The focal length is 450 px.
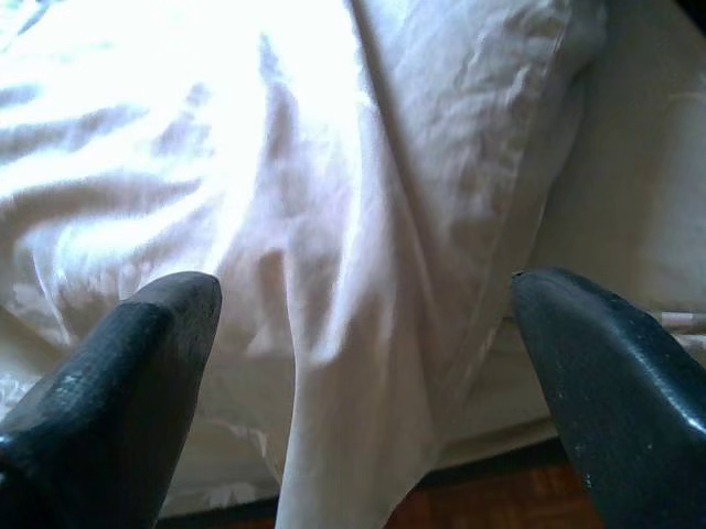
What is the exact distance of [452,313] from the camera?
19.9cm

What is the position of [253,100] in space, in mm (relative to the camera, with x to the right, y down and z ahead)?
(-48, -76, 207)

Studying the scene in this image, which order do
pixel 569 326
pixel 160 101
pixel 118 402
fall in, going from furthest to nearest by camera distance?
pixel 160 101
pixel 569 326
pixel 118 402

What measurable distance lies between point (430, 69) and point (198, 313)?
0.532 ft

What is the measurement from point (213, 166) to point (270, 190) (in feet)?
0.10

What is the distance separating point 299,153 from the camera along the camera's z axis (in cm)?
19.5

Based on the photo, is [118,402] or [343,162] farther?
[343,162]

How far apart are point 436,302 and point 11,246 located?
8.18 inches

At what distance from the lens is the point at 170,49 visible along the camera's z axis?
238 millimetres

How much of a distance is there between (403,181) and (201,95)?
11.1 centimetres

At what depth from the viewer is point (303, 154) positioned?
0.637ft

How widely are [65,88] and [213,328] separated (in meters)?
0.21

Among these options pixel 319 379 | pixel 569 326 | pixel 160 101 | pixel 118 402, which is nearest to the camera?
pixel 118 402

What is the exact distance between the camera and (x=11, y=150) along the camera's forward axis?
0.22 meters

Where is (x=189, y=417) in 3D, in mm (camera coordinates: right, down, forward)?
(-33, 31, 87)

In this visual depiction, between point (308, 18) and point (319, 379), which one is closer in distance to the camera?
point (319, 379)

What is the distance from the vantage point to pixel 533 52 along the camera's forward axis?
19.6cm

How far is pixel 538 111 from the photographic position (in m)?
0.19

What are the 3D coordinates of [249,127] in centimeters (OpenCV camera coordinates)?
(-4.7, -6.1, 20.0)

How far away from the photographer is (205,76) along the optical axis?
0.22m

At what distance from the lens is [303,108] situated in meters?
0.20

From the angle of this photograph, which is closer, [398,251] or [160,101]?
[398,251]

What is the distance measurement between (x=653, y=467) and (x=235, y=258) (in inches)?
5.97
